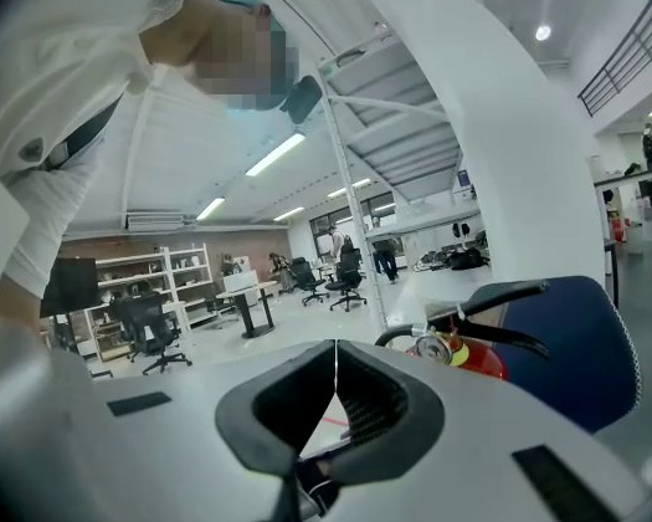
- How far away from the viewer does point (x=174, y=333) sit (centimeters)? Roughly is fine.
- 211 cm.
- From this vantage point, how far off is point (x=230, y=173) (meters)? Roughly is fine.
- 3.18 m.
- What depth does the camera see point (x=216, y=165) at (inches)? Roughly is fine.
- 111 in.
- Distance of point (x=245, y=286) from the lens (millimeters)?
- 2841 mm.
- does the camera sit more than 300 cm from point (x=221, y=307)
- Yes.
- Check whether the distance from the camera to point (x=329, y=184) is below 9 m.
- Yes.
